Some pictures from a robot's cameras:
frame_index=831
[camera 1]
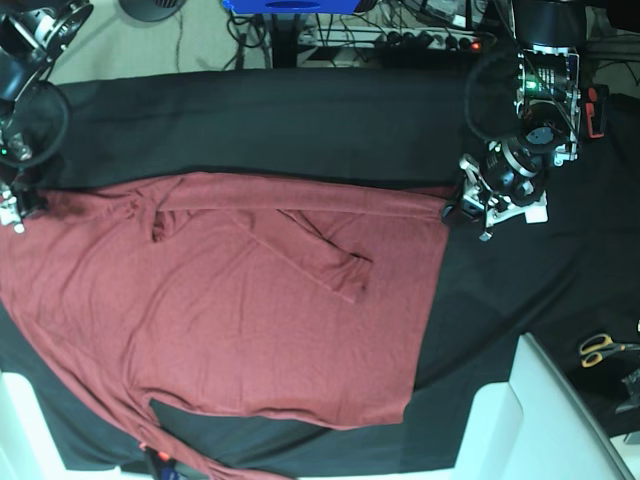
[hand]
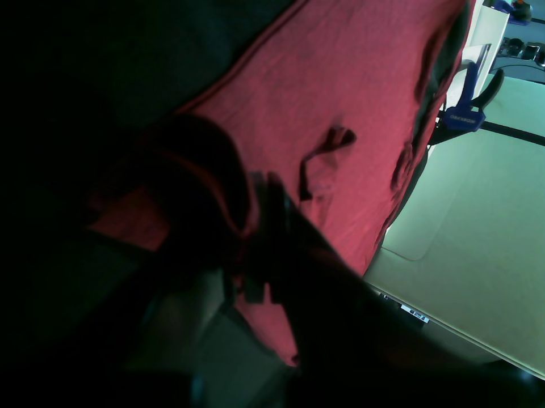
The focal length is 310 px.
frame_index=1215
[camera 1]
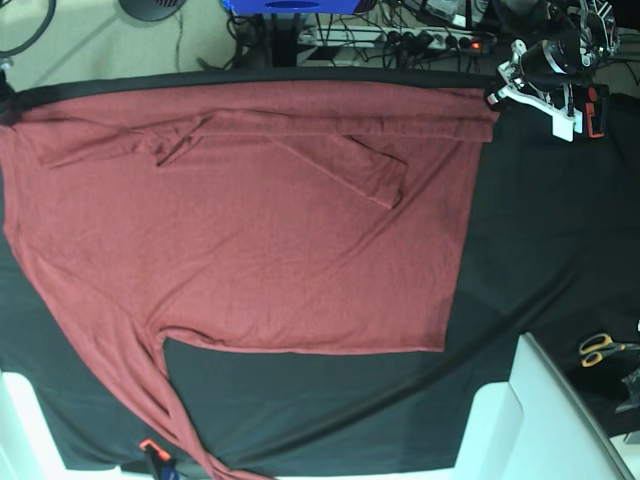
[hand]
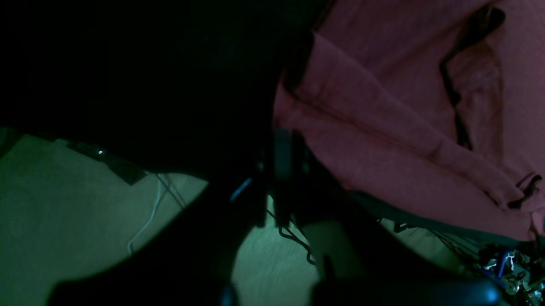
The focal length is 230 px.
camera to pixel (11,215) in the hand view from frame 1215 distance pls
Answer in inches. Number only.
23.4
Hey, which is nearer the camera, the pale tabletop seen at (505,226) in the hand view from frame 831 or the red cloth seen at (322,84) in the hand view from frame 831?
red cloth
